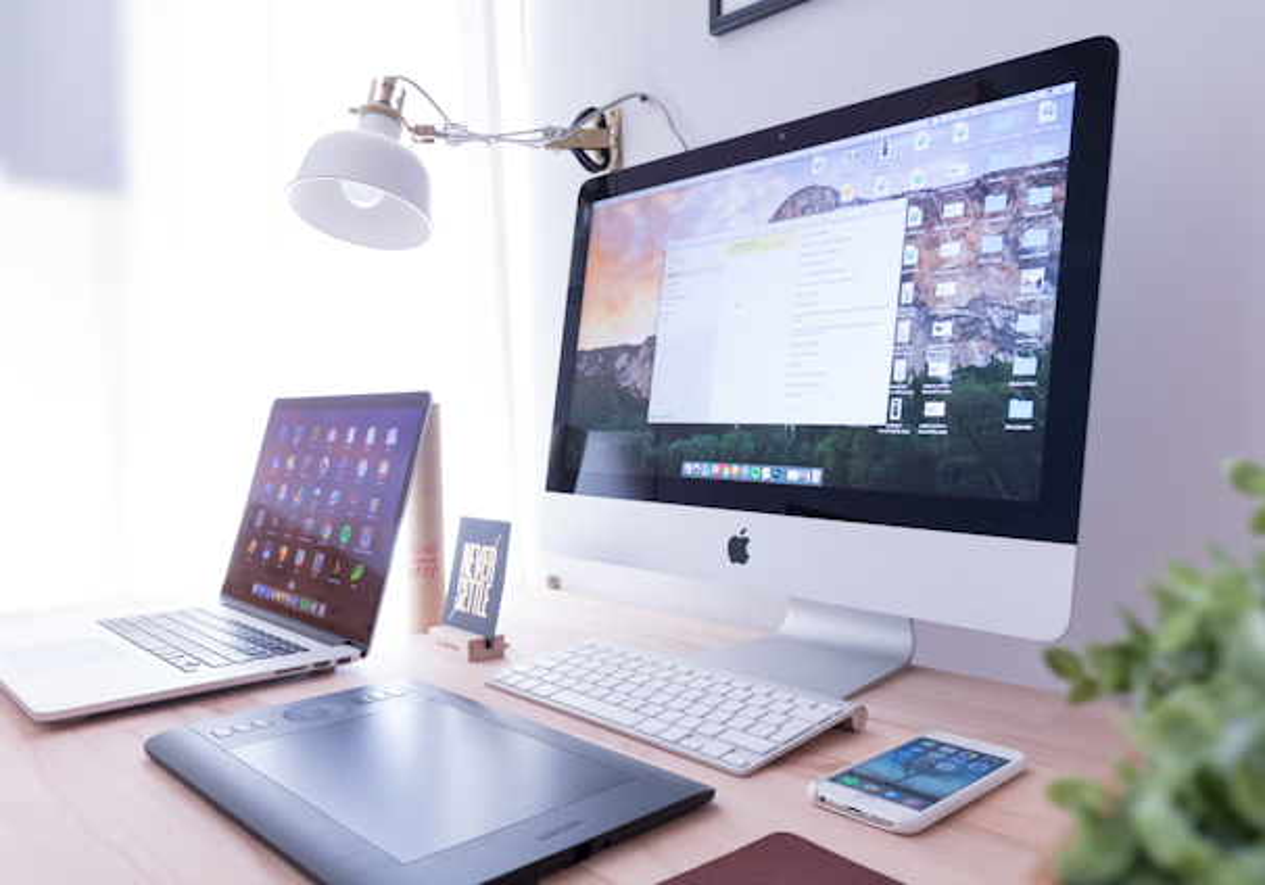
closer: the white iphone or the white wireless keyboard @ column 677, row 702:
The white iphone.
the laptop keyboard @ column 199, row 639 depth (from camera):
0.789m.
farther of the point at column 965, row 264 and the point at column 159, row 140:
The point at column 159, row 140.
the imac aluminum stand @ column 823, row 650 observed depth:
0.764m.
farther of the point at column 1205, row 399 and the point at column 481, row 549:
The point at column 481, row 549.
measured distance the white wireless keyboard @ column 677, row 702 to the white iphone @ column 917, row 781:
0.157m.
